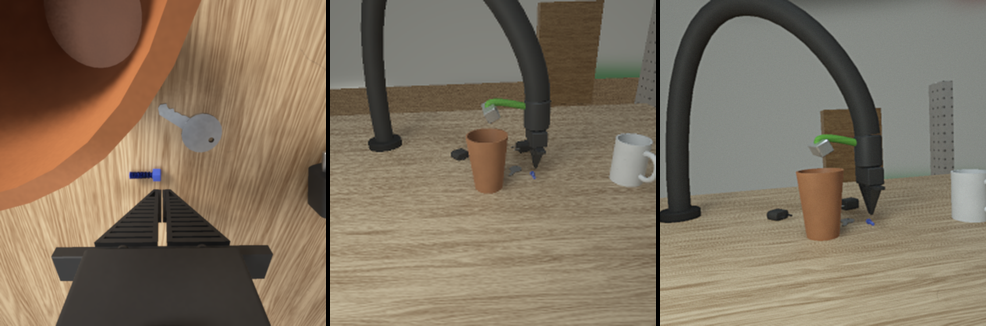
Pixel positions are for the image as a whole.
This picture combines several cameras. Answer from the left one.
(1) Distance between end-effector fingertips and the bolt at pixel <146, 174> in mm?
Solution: 17mm
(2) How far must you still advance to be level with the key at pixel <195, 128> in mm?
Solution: 14mm
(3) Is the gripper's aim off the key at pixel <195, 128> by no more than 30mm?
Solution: no
